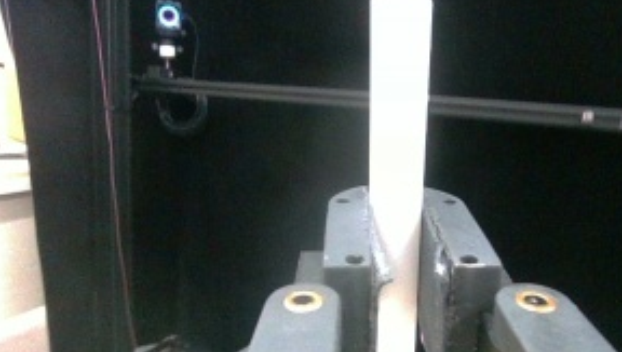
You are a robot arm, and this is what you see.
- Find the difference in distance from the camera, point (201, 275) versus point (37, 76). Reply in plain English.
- The difference in camera distance, point (201, 275) minus point (37, 76), is 0.39 m.
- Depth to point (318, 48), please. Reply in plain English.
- The z-distance from the camera to point (318, 48) is 1.36 m.
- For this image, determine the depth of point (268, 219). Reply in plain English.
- The image puts point (268, 219) at a depth of 1.53 m.
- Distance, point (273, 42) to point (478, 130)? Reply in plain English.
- As the crow flies, point (273, 42) to point (478, 130) is 0.65 m.
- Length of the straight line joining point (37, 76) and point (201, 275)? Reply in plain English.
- distance from point (37, 76) to point (201, 275) is roughly 0.80 m
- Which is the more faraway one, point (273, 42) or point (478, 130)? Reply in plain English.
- Between point (478, 130) and point (273, 42), the one that lies farther from the camera is point (273, 42).
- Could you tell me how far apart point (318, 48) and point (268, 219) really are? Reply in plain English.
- Going straight from point (318, 48) to point (268, 219) covers 0.55 m.
